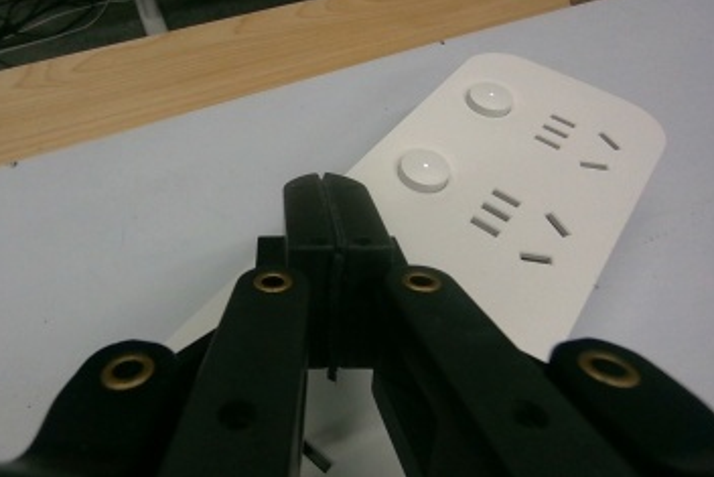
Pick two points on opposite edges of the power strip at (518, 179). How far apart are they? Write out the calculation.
Real span ≈ 6.9 cm
Edges: (420, 103), (611, 251)
Span in pixels = √((611 - 420)² + (251 - 103)²) = 242 px
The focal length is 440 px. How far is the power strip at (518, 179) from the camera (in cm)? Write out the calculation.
Depth = focal length × real span / span in pixels = 440 × 6.9 / 242 = 12.5 cm
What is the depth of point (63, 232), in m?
0.150
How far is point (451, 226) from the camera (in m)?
0.115
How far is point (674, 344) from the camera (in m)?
0.134
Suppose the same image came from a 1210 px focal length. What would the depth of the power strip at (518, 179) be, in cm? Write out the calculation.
Depth = focal length × real span / span in pixels = 1210 × 6.9 / 242 = 34.5 cm
